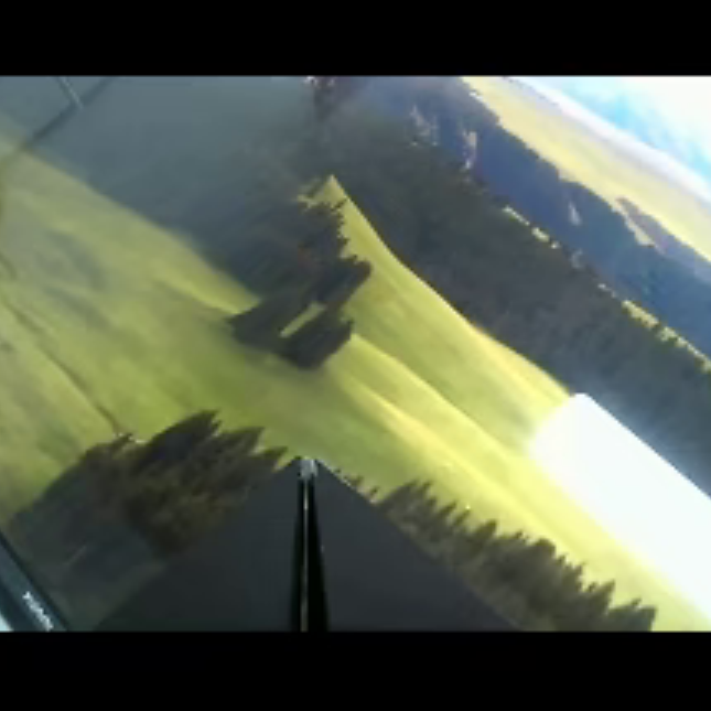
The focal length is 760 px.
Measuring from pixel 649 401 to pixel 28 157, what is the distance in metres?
0.544

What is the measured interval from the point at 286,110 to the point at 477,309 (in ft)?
0.820

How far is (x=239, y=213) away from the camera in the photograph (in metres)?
0.613

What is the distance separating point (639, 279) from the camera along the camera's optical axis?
59.7 centimetres

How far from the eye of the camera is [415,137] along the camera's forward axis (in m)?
0.645

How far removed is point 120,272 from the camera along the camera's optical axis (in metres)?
0.594

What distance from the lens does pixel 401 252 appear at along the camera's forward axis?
589mm

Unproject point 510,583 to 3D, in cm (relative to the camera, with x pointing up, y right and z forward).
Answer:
(-14.3, 9.7, 47.6)

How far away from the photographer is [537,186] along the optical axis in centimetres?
62.9

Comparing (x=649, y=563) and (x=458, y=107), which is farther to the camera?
(x=458, y=107)

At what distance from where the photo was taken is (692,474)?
1.676 feet

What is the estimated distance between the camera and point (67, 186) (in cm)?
63.9

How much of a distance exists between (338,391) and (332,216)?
0.152 metres

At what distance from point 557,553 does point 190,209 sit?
38.3cm

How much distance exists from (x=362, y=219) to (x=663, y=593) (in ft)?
1.108

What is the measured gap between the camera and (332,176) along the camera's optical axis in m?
0.624

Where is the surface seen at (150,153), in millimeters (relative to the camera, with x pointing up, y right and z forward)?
(174, -176, 651)

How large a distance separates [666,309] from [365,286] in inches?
8.84

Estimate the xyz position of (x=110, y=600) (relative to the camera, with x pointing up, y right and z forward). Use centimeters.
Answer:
(-16.3, -16.2, 48.8)
